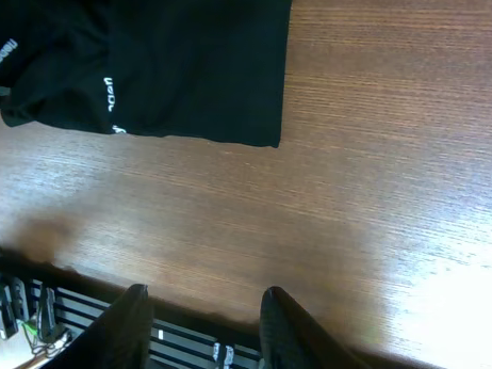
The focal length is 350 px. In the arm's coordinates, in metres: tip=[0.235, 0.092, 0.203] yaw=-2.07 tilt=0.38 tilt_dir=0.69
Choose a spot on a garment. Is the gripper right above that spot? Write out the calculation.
Garment: at (151, 60)
Spot straight below the gripper: (295, 148)
Offset right in the image ≈ -0.110 m
Offset up in the image ≈ 0.070 m
Image right, in the arm's axes = (cos(yaw), sin(yaw)) = (cos(-2.07), sin(-2.07)) = (-0.479, -0.878)
Image up, in the arm's axes = (-sin(yaw), cos(yaw)) = (0.878, -0.479)
Move = offset right × image right + offset up × image up = -0.110 × (-0.479, -0.878) + 0.070 × (0.878, -0.479) = (0.114, 0.063) m
Goal = tip + move = (0.235, 0.092) + (0.114, 0.063) = (0.349, 0.155) m
Distance to move = √(0.114² + 0.063²) = 0.130 m
Lined up (within 0.02 m)? 0.130 ≥ 0.02, so no
